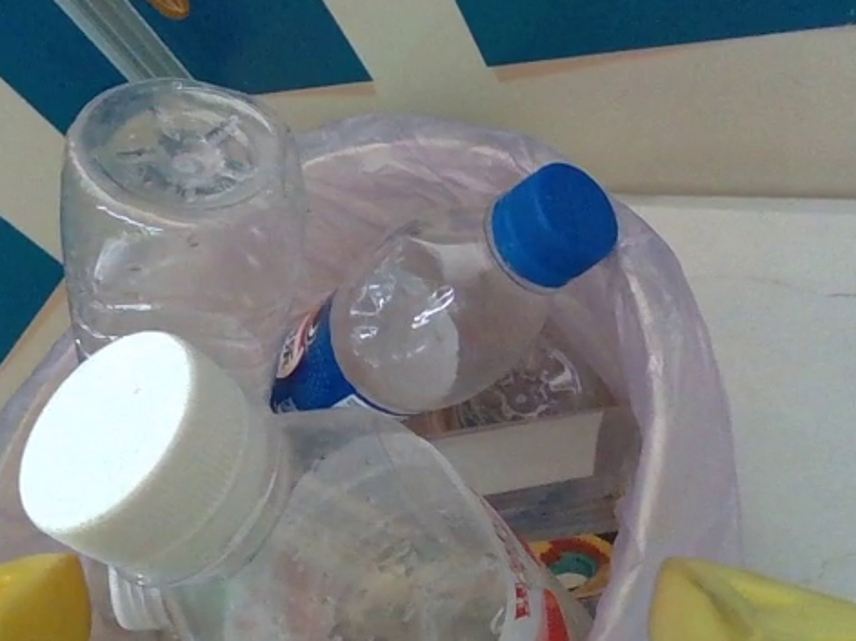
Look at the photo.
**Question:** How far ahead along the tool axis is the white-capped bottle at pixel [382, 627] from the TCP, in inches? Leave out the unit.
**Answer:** 0.8

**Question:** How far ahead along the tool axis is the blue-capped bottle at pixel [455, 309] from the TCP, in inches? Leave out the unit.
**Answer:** 4.9

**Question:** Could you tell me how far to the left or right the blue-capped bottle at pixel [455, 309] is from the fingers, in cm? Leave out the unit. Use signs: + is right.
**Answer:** +2.6

